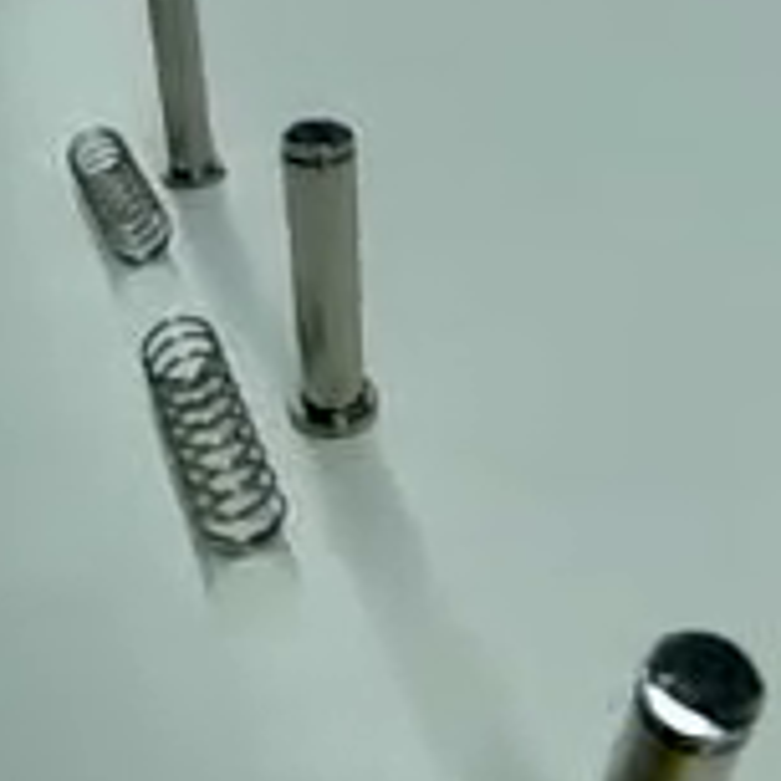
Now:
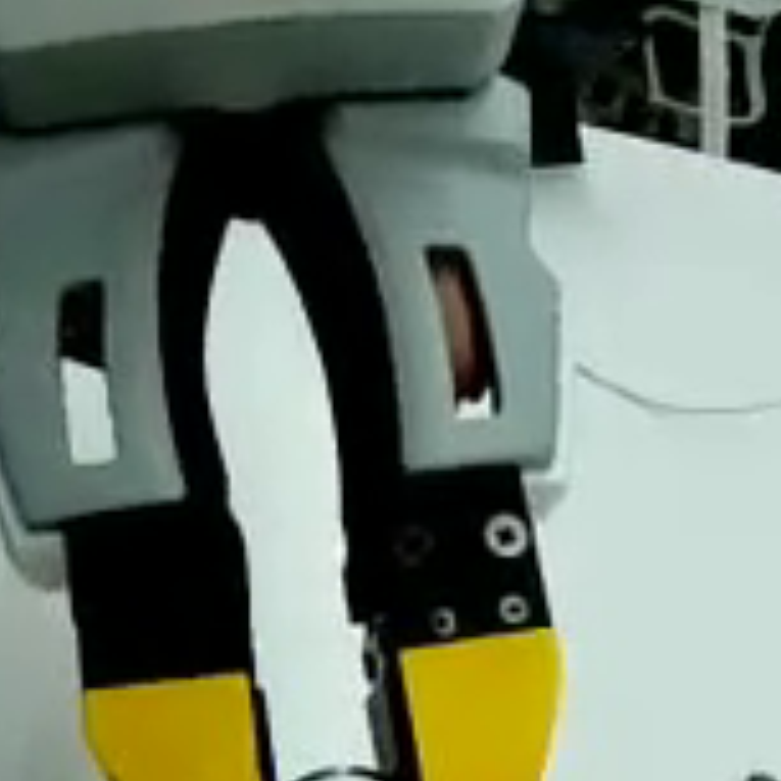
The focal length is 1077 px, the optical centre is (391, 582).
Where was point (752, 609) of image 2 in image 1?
[281, 8]
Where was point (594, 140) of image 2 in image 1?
out of view
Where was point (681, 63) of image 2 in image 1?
out of view
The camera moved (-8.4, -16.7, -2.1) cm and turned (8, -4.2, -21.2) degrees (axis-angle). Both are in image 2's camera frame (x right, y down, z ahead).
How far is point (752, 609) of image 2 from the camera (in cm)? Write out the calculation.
In image 1: (281, 8)
Lens distortion: too large to triangulate
Depth: about 40.0 cm
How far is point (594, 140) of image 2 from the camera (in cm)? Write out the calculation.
In image 1: out of view, so can't triangulate
Depth: about 77.5 cm
